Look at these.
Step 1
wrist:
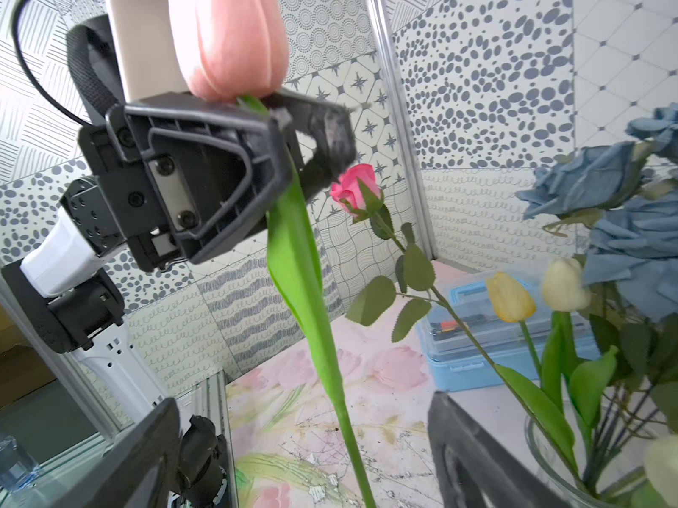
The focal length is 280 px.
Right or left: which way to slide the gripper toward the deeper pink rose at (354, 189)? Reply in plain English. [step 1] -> Going by the photo, right.
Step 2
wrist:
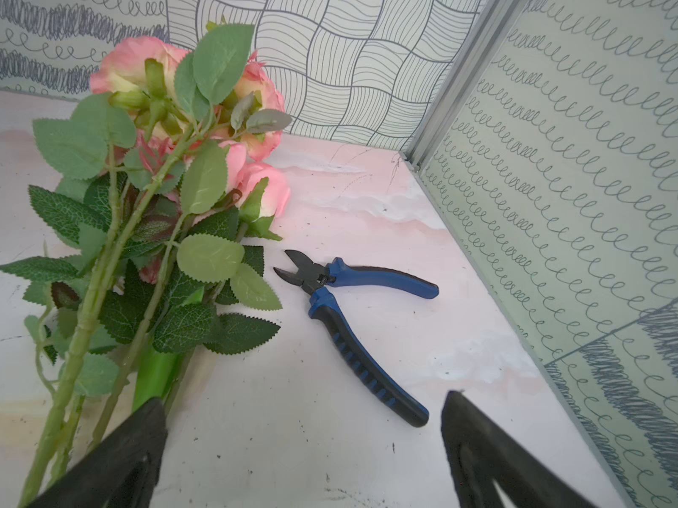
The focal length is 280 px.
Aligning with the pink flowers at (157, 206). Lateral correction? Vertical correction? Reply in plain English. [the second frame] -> I'd say 98 millimeters to the left and 26 millimeters up.
